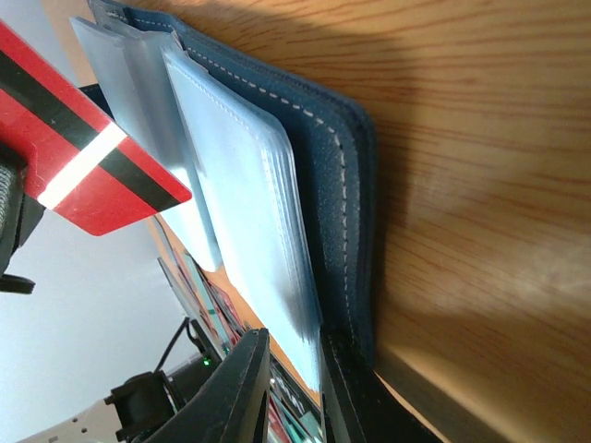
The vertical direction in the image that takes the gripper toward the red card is up.
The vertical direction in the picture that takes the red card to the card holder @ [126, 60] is up.
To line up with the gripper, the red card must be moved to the right in this image.
